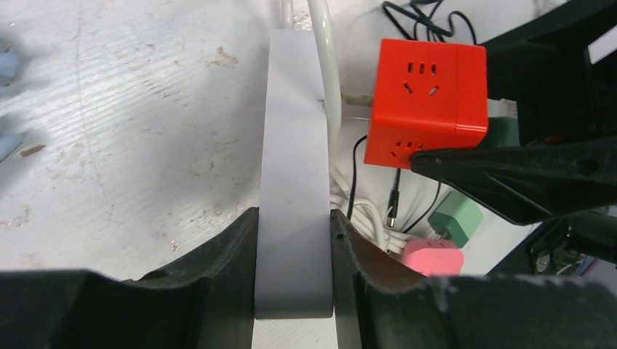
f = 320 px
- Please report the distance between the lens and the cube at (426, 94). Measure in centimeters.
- In camera coordinates, the cube at (426, 94) has a depth of 16.5 cm.
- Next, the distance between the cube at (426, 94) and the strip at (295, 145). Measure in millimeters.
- A straight line from the cube at (426, 94) to the strip at (295, 145) would be 76 mm long.
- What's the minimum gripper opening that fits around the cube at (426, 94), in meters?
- The estimated width of the cube at (426, 94) is 0.059 m.
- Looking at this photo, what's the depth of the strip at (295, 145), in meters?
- The range from the camera to the strip at (295, 145) is 0.147 m.
